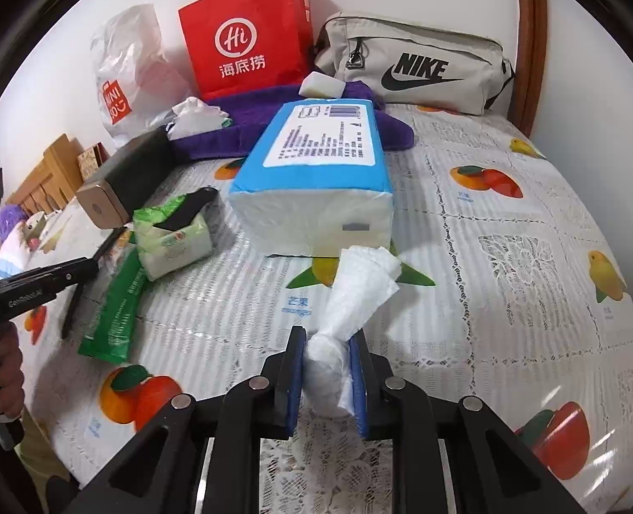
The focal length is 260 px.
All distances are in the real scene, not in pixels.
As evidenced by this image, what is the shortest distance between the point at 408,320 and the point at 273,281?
0.274ft

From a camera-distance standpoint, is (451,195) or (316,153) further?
(451,195)

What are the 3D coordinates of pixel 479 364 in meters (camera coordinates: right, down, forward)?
(0.085, 0.056, 0.105)

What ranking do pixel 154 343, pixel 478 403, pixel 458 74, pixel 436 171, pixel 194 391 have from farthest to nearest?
pixel 458 74 > pixel 436 171 > pixel 154 343 > pixel 194 391 > pixel 478 403

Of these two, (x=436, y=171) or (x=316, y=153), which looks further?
(x=436, y=171)

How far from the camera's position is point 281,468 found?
0.085 m

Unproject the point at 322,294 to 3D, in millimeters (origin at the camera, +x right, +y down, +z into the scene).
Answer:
(4, 22, 147)

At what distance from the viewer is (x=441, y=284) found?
0.141 m

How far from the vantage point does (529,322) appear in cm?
11.3

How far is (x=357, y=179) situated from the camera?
125 mm

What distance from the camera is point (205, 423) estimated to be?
0.201 ft

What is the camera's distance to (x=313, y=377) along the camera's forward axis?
9.7cm

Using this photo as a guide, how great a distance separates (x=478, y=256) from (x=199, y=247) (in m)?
0.197

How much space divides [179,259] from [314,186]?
4.31 inches

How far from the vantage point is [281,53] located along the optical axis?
345mm

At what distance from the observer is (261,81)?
0.390 metres

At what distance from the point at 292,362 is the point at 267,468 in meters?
0.059

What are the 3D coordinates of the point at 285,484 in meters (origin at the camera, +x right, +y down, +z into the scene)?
(-0.015, 0.101, 0.080)

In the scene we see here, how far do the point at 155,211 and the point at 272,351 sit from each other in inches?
6.26

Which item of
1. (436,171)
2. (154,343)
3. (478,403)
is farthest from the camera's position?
(436,171)

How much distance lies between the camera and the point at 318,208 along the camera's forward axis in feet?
0.436

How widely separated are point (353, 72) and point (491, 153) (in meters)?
0.265

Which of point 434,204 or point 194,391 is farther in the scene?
point 434,204
